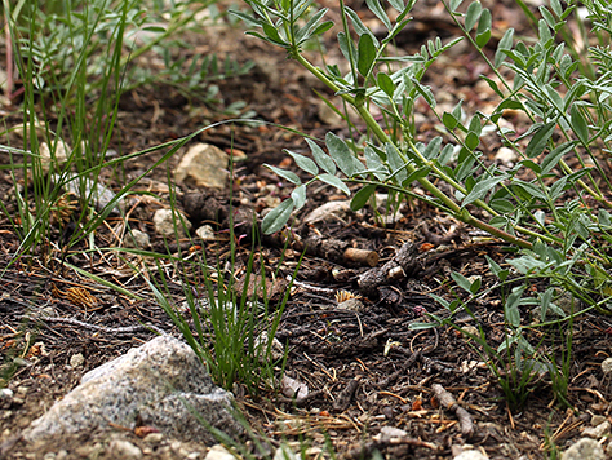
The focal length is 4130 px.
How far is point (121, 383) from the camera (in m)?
1.562
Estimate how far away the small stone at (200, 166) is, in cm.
172.5
